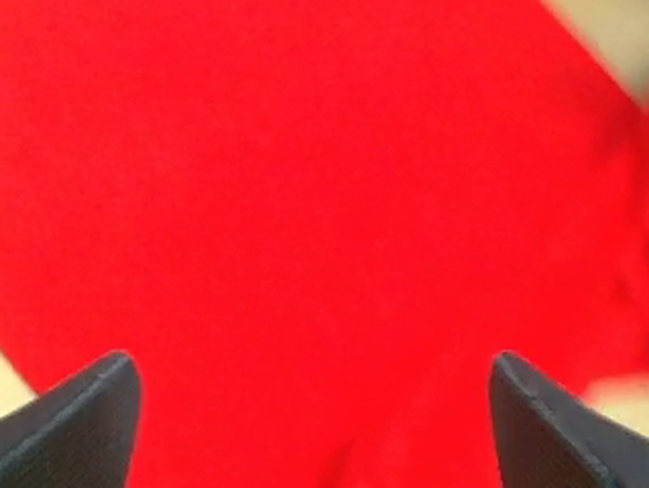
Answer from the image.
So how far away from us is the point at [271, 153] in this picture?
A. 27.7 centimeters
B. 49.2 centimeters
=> B.
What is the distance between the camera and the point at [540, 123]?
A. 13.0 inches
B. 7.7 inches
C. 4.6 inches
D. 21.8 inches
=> D.
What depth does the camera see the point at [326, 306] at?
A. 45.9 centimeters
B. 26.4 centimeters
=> A.
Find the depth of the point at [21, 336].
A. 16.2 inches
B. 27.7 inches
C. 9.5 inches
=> A.
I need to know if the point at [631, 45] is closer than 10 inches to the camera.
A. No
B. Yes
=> A.
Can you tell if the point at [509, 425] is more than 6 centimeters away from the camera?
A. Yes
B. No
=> A.
